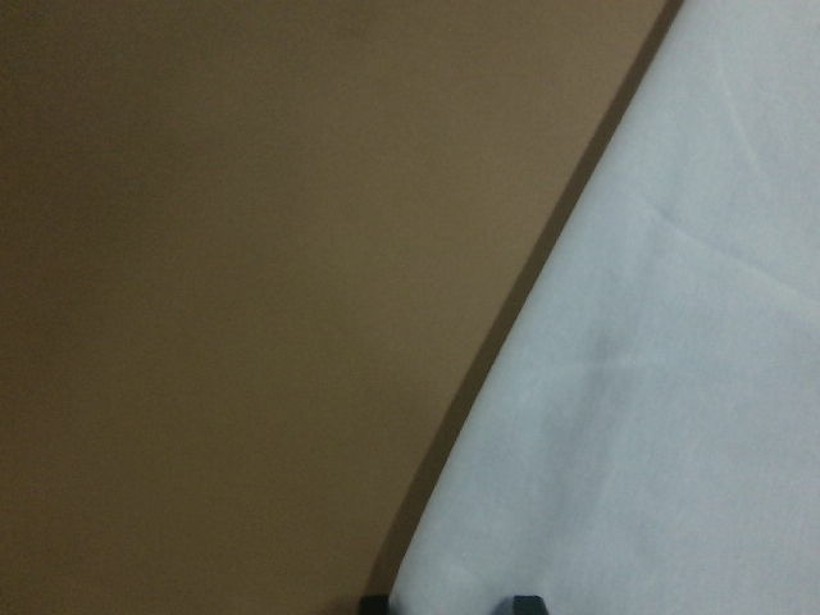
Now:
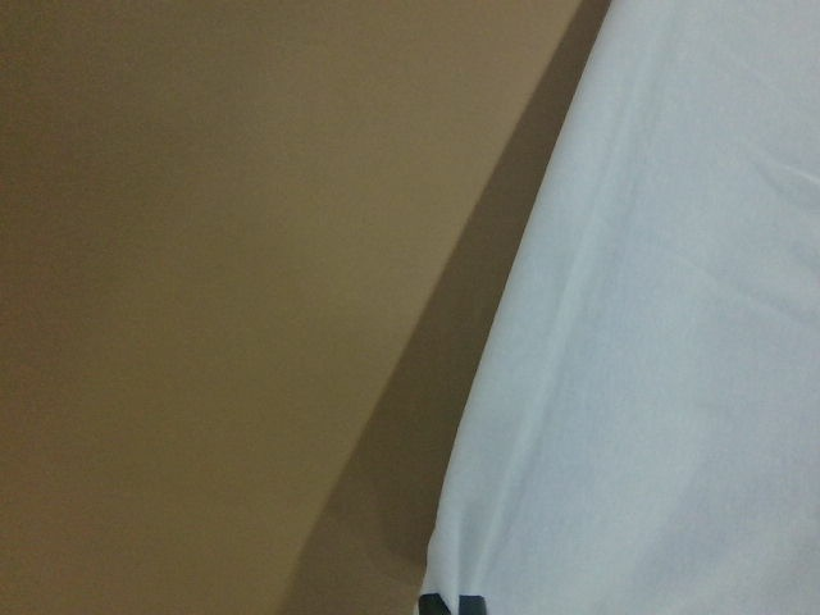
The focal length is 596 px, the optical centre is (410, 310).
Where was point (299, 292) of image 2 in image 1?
[319, 347]
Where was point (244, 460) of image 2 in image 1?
[245, 559]
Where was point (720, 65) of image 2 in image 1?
out of view
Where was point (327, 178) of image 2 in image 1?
[357, 205]
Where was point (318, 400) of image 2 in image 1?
[340, 483]
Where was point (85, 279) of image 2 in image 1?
[54, 327]
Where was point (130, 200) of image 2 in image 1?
[113, 228]
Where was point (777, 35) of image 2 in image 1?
out of view
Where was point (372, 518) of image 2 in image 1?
out of view
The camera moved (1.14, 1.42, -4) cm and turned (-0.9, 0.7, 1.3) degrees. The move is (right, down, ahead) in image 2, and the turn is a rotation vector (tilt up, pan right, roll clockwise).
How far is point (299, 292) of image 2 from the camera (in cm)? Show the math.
Match in image 1: (319, 347)
Lens distortion: small
With the camera's turn undone = (319, 347) rotated by (0.9, -0.7, -1.3) degrees = (312, 340)
Shift in y = 340 - 292 = 48 px
Pixels from centre = 340 - 310 = 30 px
Depth = (focal length * move down - pixels from centre * move ahead) / shift = (596 * 1.42 - 30 * (-4)) / 48 = (846.32 - (-120)) / 48 = 966.32 / 48 = 20.1 cm
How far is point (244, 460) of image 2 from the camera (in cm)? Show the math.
Match in image 1: (245, 559)
Lens distortion: small
With the camera's turn undone = (245, 559) rotated by (0.9, -0.7, -1.3) degrees = (244, 553)
Shift in y = 553 - 460 = 93 px
Pixels from centre = 553 - 310 = 243 px
Depth = (focal length * move down - pixels from centre * move ahead) / shift = (596 * 1.42 - 243 * (-4)) / 93 = (846.32 - (-972)) / 93 = 1818.32 / 93 = 19.6 cm
